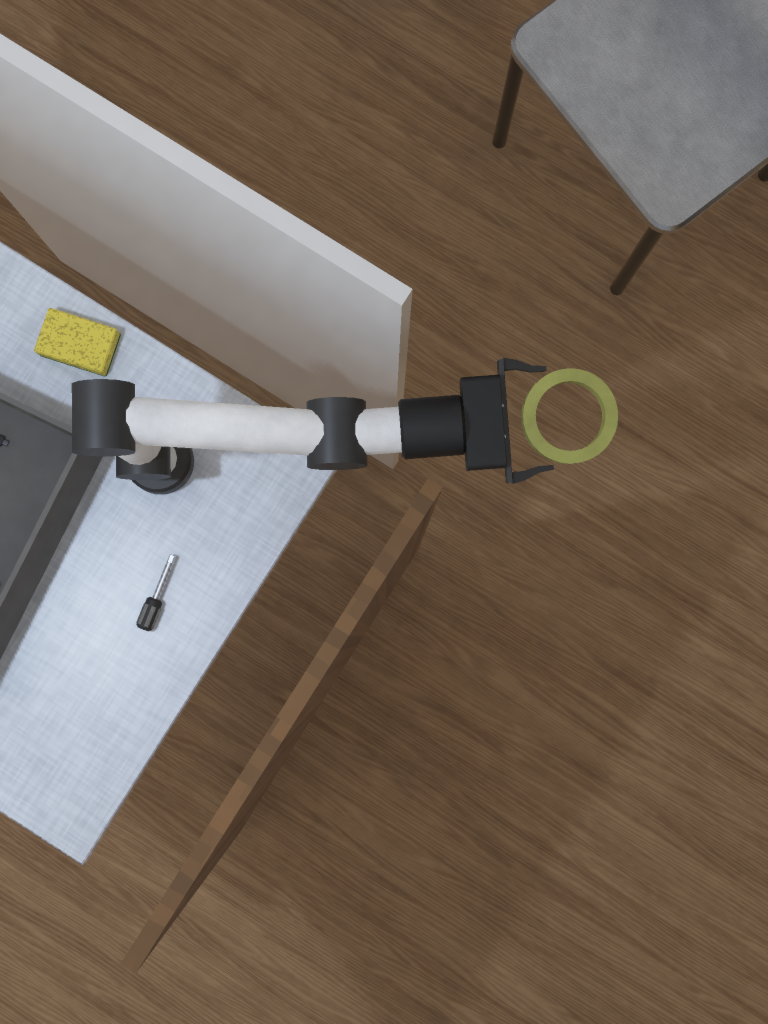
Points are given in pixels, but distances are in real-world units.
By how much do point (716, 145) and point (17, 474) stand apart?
1.278 m

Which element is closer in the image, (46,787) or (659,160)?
(46,787)

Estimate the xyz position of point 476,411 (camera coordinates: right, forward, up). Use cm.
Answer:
(10.0, 149.1, 10.9)

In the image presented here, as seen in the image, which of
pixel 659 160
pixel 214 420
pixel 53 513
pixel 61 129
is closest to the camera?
pixel 214 420

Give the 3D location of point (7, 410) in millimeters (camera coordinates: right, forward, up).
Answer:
(-494, 1807, 133)

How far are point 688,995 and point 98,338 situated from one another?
170.5 centimetres

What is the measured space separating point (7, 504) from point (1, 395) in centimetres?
17.1

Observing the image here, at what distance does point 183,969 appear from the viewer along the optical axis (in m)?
2.626

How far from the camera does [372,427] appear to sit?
148.9cm

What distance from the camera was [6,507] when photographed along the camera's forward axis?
5.892 ft

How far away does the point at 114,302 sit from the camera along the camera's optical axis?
8.998ft

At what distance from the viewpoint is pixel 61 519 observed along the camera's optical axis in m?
1.751

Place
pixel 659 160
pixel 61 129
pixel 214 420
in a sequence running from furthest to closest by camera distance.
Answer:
pixel 659 160
pixel 61 129
pixel 214 420

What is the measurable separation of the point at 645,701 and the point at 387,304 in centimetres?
148.1

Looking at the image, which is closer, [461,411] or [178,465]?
[461,411]

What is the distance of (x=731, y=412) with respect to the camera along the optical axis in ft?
8.933

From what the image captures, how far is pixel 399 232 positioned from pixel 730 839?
53.22 inches

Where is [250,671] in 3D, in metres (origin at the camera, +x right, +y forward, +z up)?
(-0.259, 2.677, -0.310)

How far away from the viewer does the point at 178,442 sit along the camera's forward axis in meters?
1.452

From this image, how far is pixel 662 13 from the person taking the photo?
2319 mm

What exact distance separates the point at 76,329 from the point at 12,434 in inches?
6.38

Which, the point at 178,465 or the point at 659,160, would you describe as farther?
the point at 659,160

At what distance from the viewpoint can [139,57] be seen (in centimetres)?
278.8
